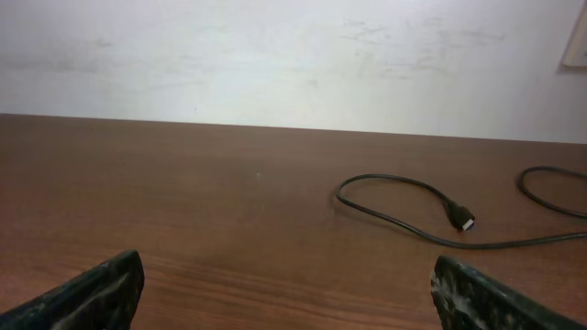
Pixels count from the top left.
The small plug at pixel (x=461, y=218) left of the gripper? no
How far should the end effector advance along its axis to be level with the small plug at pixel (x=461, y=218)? Estimated 227 mm.
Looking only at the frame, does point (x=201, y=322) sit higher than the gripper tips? No.
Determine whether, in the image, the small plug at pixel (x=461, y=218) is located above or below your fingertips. The small plug at pixel (x=461, y=218) appears above the fingertips in the image.
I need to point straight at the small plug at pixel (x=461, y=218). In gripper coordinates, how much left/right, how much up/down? Move the gripper 204 mm to the right and 138 mm down.
